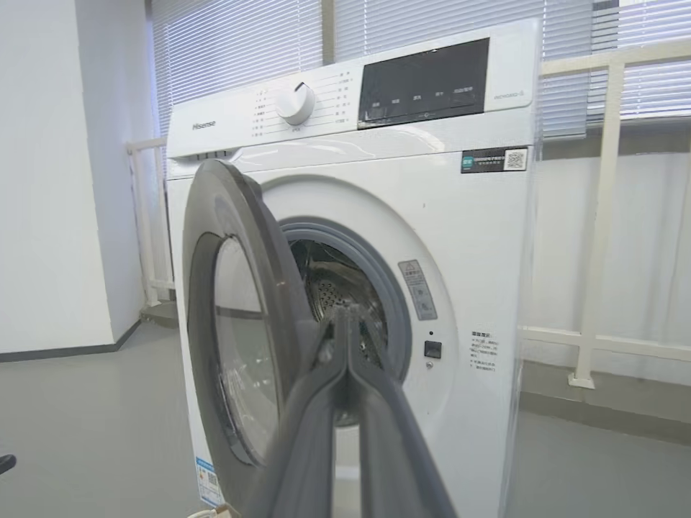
How much more distant than the machine at pixel (486, 252) is the white railing at pixel (601, 215)?
Options: 94.4 centimeters | 54.7 centimeters | 31.7 centimeters | 162.9 centimeters
Answer: 54.7 centimeters
How much more distant than pixel (500, 329) is pixel (160, 332)?
Options: 128.5 centimeters | 276.1 centimeters | 188.3 centimeters | 87.7 centimeters
Answer: 128.5 centimeters
How much more distant than pixel (563, 134) is pixel (38, 111)?
Options: 30.7 centimeters | 43.7 centimeters
Answer: 30.7 centimeters
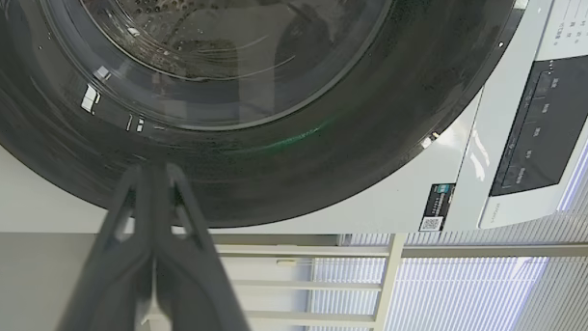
How much more distant than pixel (397, 42) is pixel (336, 211)?
Options: 11.6 centimeters | 8.0 centimeters | 5.5 centimeters
Answer: 11.6 centimeters
